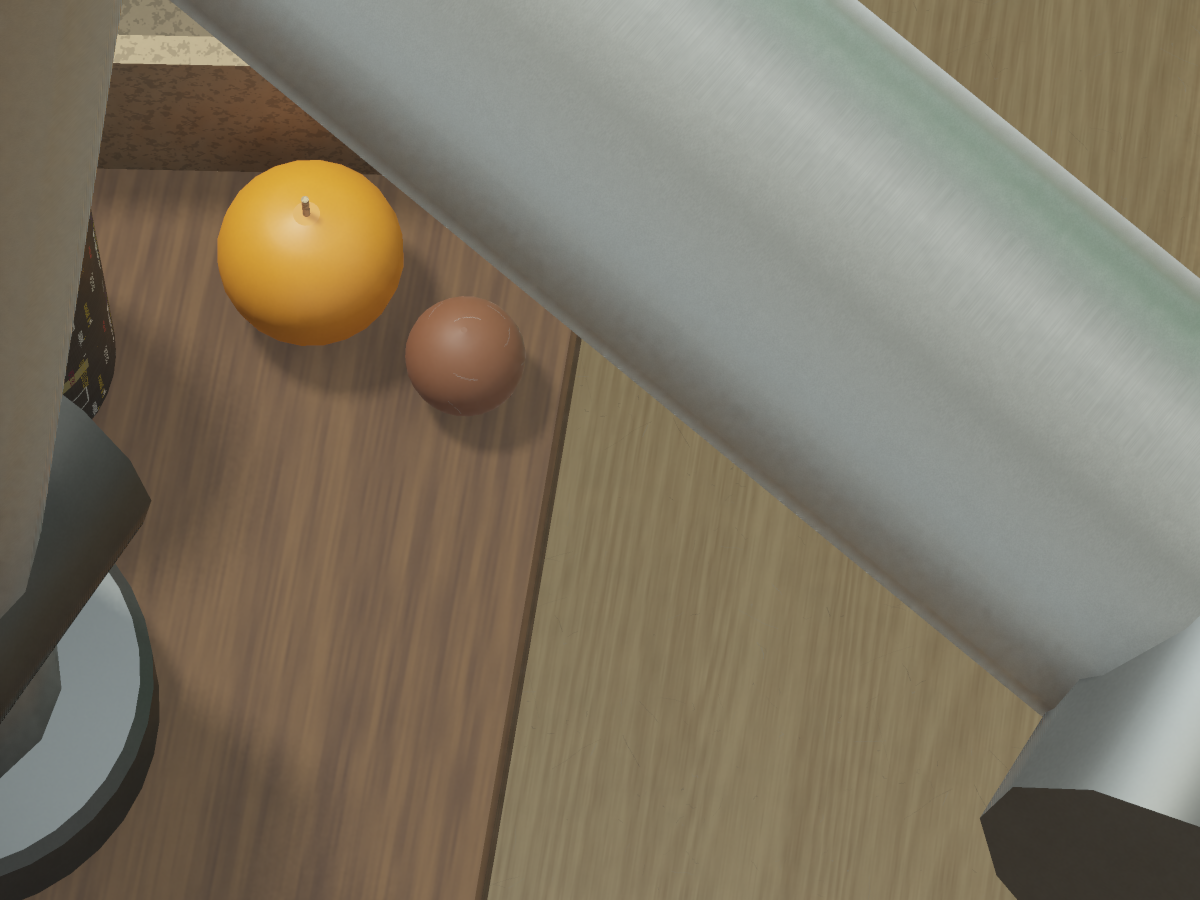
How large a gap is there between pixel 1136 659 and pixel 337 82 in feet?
0.59

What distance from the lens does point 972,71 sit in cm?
247.2

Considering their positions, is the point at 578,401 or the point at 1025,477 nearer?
the point at 1025,477

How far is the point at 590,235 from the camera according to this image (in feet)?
3.10

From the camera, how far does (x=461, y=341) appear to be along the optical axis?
169.7 cm

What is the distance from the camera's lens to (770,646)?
2349 millimetres

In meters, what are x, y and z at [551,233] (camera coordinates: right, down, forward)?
(-0.009, -0.040, 0.950)

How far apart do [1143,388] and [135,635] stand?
768 mm

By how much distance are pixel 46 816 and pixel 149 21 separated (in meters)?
0.31

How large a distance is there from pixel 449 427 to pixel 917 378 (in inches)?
31.52

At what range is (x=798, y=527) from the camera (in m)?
2.37

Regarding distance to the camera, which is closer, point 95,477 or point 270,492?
point 95,477

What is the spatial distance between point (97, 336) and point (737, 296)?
0.77 m

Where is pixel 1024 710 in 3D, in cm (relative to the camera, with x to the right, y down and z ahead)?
(19.1, 11.7, 233.7)

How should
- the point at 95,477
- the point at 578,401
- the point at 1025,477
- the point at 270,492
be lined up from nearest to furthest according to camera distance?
the point at 1025,477 → the point at 95,477 → the point at 270,492 → the point at 578,401

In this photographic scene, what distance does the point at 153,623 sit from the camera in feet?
5.57

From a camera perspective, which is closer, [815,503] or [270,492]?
[815,503]

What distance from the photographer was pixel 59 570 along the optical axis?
1547mm

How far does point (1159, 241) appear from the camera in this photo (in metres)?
2.44

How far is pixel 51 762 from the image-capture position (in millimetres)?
1641

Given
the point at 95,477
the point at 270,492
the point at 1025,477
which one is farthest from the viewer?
the point at 270,492

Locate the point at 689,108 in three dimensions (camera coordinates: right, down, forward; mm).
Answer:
(16, -62, 937)

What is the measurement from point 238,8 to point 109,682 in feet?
2.34
